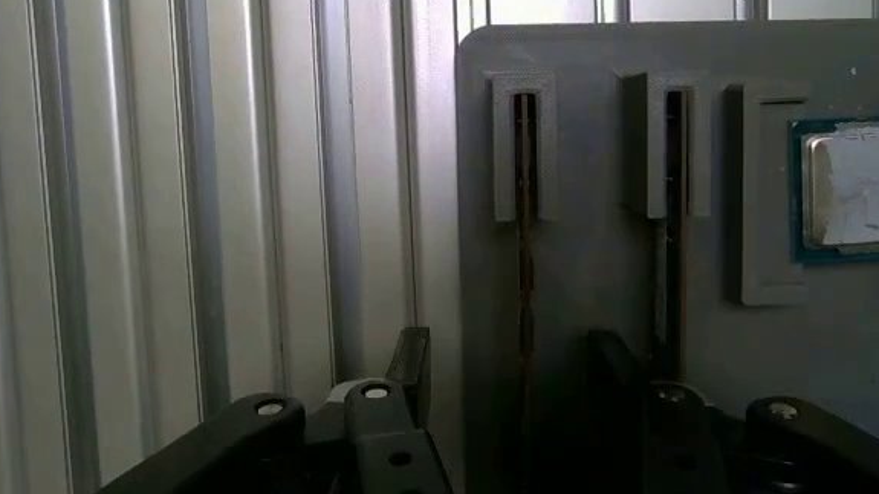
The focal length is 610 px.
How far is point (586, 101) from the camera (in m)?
0.161
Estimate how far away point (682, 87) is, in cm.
14.0
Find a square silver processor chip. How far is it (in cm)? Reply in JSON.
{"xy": [866, 172], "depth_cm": 15.1}
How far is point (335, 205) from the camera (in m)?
0.168
